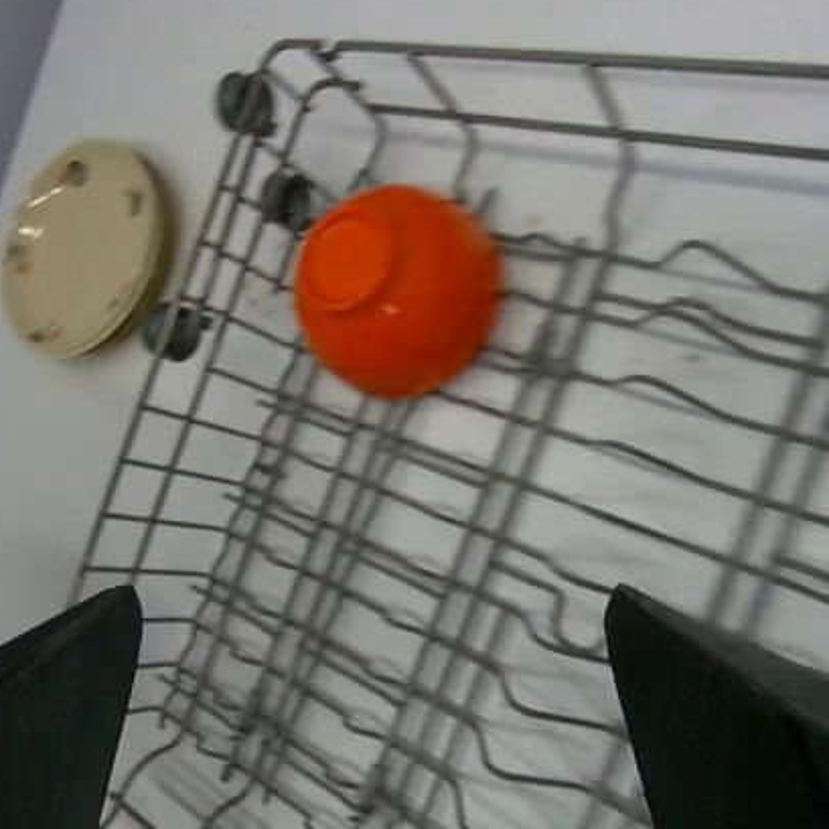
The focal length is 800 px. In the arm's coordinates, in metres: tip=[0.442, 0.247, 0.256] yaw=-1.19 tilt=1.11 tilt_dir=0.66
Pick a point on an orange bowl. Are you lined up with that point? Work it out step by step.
Orange bowl: at (396, 274)
Where the gripper would land if lowered vertically: (633, 601)
Gap right in the picture ~ -0.086 m
Gap up in the picture ~ 0.148 m
Picture right, in the arm's axes = (cos(yaw), sin(yaw)) = (cos(-1.19), sin(-1.19)) = (0.372, -0.928)
Picture up, in the arm's axes = (-sin(yaw), cos(yaw)) = (0.928, 0.372)
Move = gap right * picture right + gap up * picture up = -0.086 * (0.372, -0.928) + 0.148 * (0.928, 0.372) = (0.105, 0.135) m
New position = tip + move = (0.442, 0.247) + (0.105, 0.135) = (0.547, 0.382) m
Length of the move = sqrt(0.105**2 + 0.135**2) = 0.171 m
Lined up (within 0.02 m)? 0.171 >= 0.02, so no
